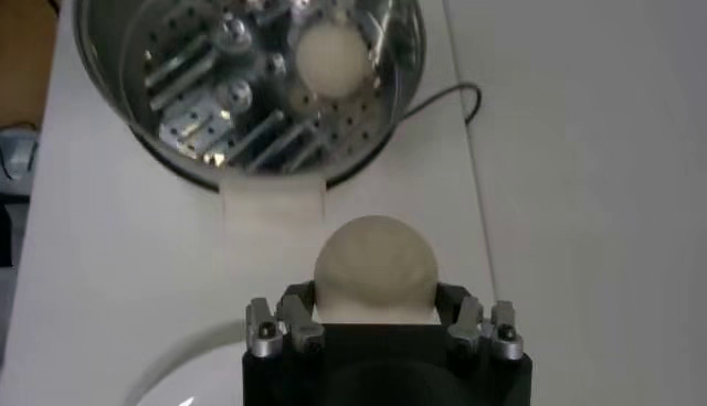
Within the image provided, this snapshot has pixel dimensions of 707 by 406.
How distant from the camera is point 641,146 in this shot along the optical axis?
652 millimetres

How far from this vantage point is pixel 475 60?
0.63m

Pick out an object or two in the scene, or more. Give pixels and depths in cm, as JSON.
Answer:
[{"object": "steamer", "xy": [178, 120], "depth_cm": 34.8}, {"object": "held baozi", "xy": [376, 268], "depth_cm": 22.6}]

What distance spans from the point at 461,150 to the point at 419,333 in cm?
46.7

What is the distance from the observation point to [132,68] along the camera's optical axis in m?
0.35

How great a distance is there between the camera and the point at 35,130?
99.3cm

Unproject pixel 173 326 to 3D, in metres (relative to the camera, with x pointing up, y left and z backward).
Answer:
(-0.141, 0.218, -0.432)

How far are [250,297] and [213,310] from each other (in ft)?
0.15

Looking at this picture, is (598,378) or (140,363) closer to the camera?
(140,363)

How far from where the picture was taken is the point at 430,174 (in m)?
0.56

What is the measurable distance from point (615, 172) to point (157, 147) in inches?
27.12

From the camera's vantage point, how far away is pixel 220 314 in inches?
17.55

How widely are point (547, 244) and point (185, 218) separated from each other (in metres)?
0.52

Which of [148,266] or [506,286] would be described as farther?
[506,286]

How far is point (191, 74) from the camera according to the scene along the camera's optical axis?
36.3cm

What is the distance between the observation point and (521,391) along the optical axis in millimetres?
135

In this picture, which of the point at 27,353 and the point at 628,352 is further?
the point at 628,352

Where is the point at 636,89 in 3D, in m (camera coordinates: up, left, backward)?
(0.223, -0.530, -0.689)
